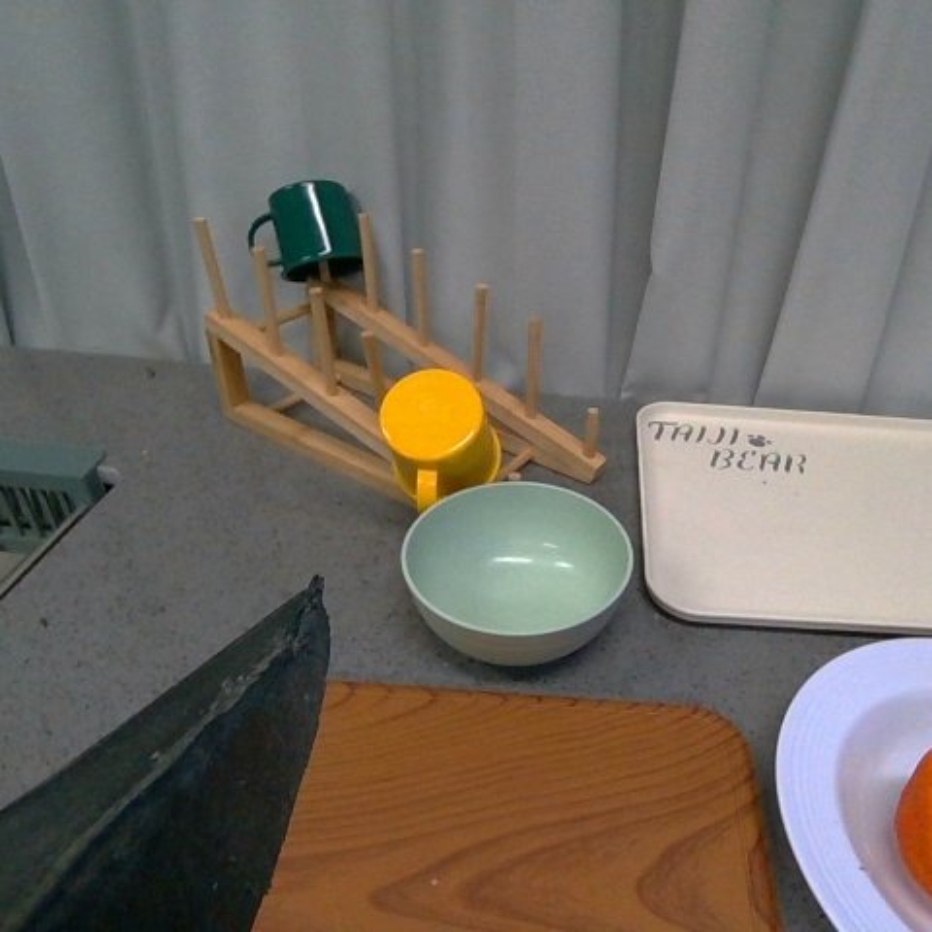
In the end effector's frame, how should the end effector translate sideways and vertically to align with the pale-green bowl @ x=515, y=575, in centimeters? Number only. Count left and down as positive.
4.8, 24.7

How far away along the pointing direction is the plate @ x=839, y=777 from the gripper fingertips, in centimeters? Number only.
18.1

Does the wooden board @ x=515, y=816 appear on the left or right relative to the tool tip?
left

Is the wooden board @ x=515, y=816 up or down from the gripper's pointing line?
down

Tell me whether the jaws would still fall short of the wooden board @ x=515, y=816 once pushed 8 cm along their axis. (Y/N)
Y

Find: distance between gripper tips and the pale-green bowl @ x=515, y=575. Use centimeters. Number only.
41.8

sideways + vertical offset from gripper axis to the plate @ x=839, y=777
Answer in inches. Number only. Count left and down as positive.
-4.9, 10.1

